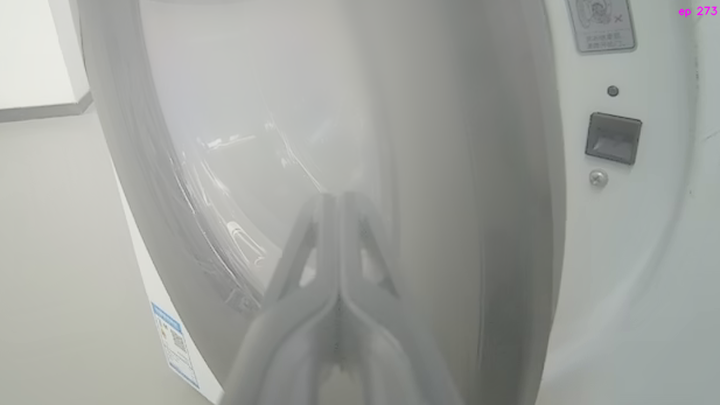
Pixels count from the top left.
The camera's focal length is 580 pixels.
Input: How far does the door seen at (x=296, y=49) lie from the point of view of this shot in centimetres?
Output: 41.6
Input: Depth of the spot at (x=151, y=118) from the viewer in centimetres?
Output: 50.3
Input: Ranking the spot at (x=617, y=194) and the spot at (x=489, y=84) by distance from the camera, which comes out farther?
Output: spot at (x=617, y=194)
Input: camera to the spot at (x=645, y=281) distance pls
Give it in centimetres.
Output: 29.0
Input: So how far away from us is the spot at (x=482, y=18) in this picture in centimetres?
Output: 14.5
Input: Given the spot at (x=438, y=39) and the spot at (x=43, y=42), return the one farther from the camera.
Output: spot at (x=43, y=42)
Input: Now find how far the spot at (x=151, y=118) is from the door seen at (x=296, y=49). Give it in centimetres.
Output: 17.1
